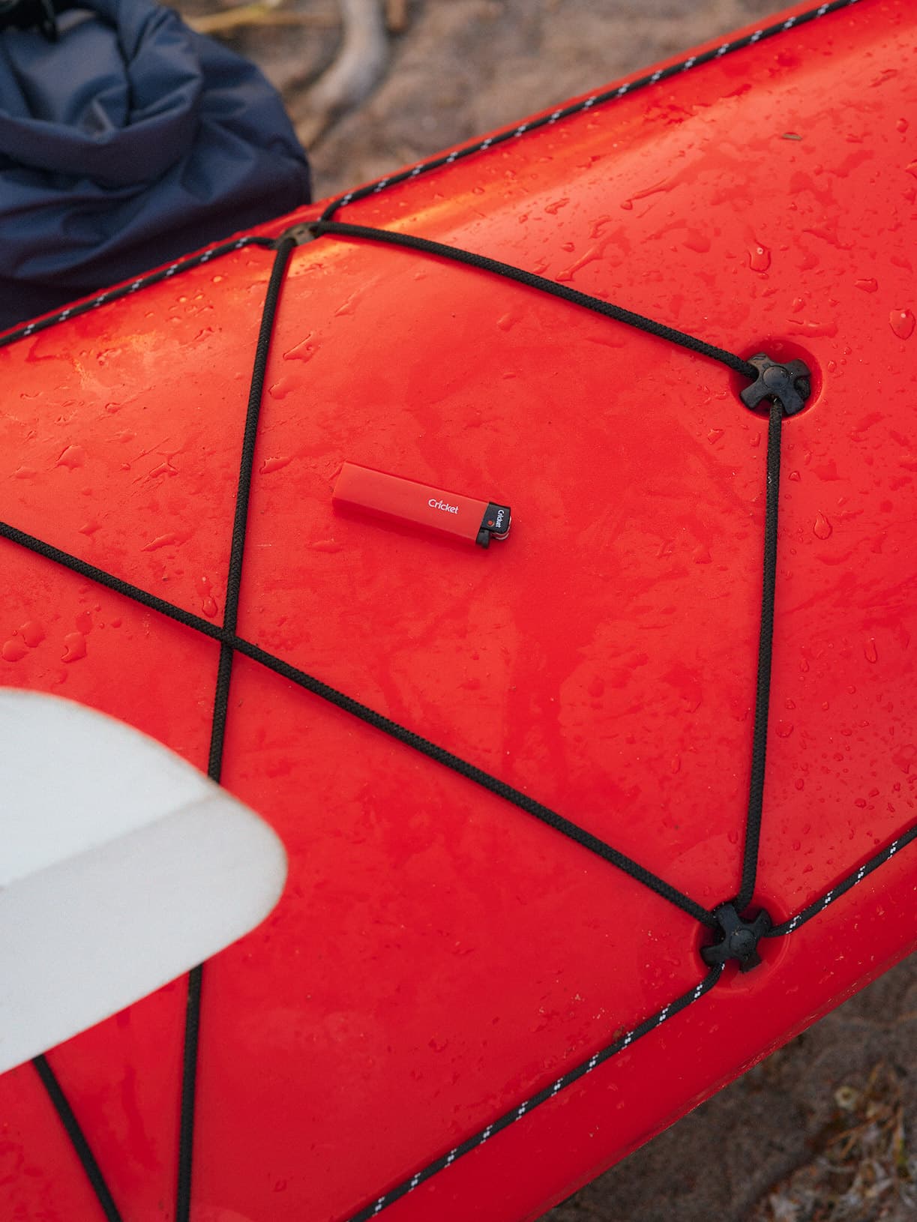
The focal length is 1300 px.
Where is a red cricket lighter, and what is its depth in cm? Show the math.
Position in the image: (421, 505)
Opposite edges: (337, 482), (509, 529)
Apparent size = √((509 − 337)² + (529 − 482)²) = 178 px
Actual size ≈ 8.0 cm
Depth = focal length × actual size ÷ apparent size = 1300 × 8.0 ÷ 178 = 58.4 cm
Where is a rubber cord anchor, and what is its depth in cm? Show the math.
Position in the image: (736, 938)
Opposite edges: (714, 965), (762, 908)
Apparent size = √((762 − 714)² + (965 − 908)²) = 75 px
Actual size ≈ 3.3 cm
Depth = focal length × actual size ÷ apparent size = 1300 × 3.3 ÷ 75 = 57.2 cm
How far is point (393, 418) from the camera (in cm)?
60.5
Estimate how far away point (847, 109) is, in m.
0.64
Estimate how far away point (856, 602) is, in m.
0.58
